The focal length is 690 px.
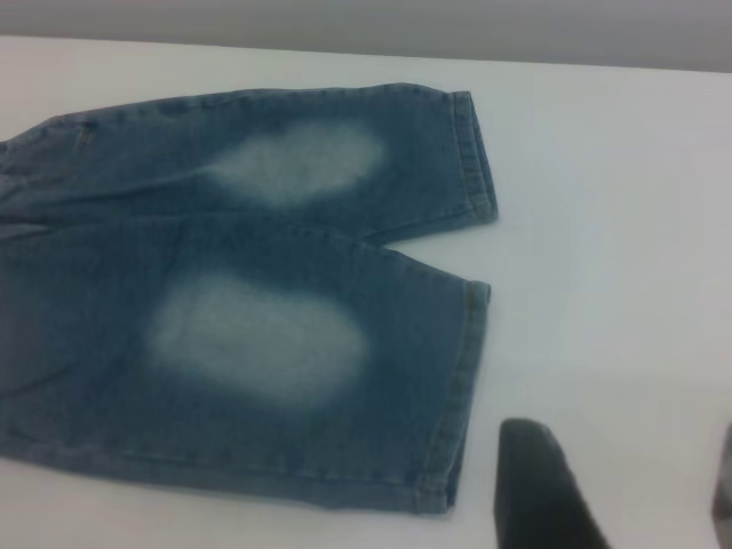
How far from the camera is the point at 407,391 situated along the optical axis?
0.470 metres

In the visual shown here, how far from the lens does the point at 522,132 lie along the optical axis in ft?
2.068

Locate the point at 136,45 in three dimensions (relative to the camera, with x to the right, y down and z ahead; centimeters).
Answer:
(-24.3, -25.7, 76.5)

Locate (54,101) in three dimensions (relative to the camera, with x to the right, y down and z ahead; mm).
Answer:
(-310, -182, 712)

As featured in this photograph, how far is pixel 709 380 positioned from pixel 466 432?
0.166 metres

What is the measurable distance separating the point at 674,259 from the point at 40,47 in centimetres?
68.6

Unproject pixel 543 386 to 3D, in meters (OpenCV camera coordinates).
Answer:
(0.124, 0.071, 0.469)

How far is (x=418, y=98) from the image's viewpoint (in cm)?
66.9

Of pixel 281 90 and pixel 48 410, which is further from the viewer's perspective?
pixel 281 90

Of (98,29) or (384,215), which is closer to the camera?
(384,215)

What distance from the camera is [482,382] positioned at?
0.475m

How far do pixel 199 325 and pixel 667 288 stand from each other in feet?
1.126

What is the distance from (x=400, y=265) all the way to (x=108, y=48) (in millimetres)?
450

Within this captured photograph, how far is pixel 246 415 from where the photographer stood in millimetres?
464

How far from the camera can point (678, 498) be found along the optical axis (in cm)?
41.7

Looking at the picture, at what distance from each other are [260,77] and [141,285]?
0.279m

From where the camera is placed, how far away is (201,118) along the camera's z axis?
2.201 ft

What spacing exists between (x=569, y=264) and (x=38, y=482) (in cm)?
40.1

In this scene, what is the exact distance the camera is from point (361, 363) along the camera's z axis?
1.589ft

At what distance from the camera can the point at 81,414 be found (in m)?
0.474
